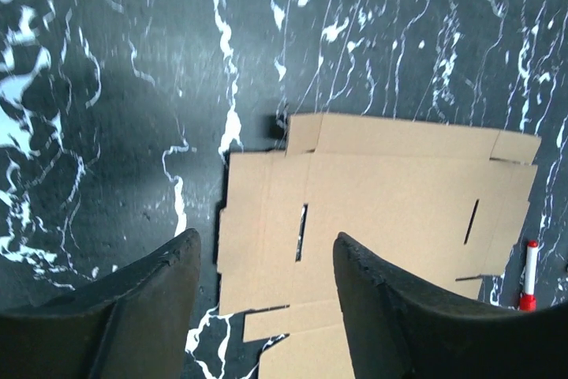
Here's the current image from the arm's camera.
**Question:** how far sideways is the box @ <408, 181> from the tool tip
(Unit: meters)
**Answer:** 0.123 meters right, approximately.

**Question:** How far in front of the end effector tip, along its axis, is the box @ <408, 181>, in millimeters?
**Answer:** Around 117 millimeters forward.

